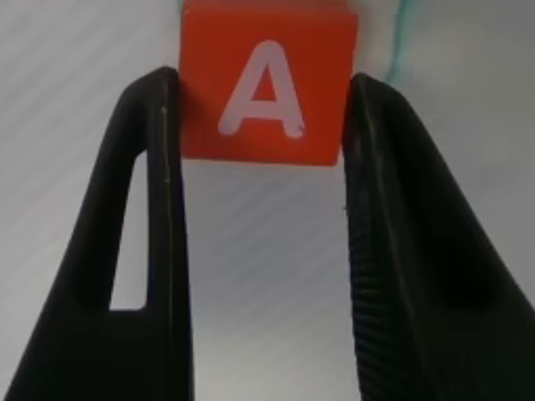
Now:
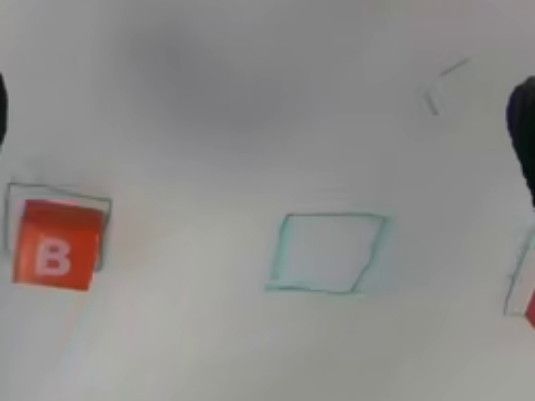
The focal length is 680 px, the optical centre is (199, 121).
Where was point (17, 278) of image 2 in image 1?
out of view
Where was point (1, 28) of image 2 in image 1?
out of view
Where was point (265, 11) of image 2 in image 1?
out of view
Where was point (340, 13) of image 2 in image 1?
out of view
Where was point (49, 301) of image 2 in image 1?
out of view
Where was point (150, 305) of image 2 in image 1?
out of view
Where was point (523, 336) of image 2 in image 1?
out of view
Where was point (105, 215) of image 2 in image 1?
out of view
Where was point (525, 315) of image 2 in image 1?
out of view
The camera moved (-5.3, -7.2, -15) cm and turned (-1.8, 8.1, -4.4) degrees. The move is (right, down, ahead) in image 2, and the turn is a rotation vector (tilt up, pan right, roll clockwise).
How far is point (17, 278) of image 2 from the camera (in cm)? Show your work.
Same point in image 1: out of view, so can't triangulate
Depth by eye ≈ 25.7 cm
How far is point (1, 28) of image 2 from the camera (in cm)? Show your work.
Same point in image 1: out of view, so can't triangulate
Depth by eye ≈ 22.8 cm
